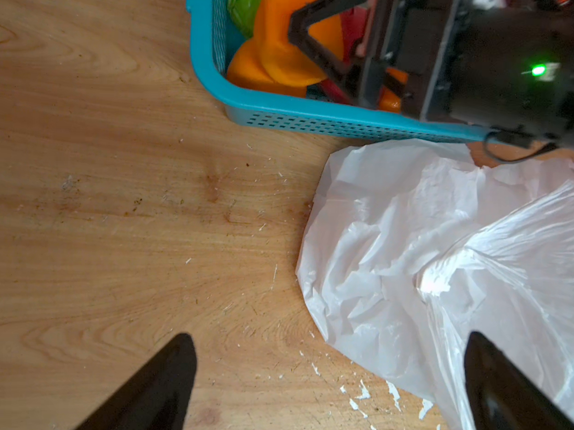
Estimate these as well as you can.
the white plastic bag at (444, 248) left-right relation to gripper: right
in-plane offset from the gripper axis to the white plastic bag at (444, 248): right: 0.085 m; down: 0.055 m
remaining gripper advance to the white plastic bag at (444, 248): 0.110 m
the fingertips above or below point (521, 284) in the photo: below
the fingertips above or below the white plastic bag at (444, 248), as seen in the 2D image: below
